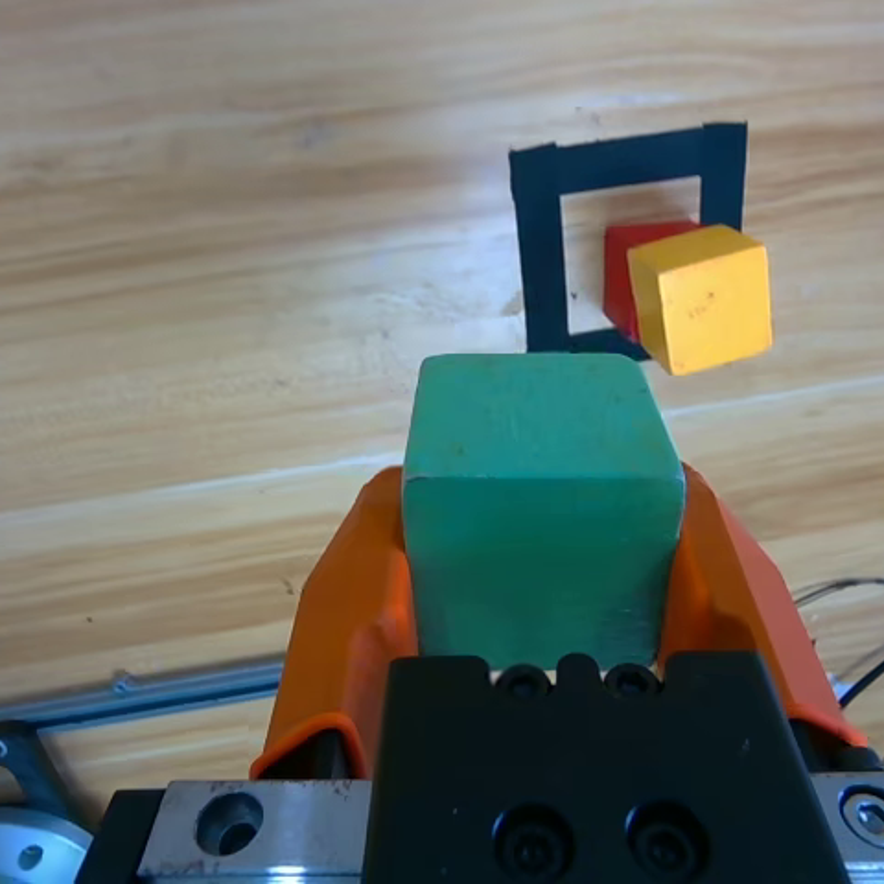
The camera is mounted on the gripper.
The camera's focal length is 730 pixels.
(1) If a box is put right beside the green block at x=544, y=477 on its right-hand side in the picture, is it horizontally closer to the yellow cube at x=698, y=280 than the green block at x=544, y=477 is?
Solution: yes
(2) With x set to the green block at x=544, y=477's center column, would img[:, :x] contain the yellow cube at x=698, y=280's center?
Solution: no
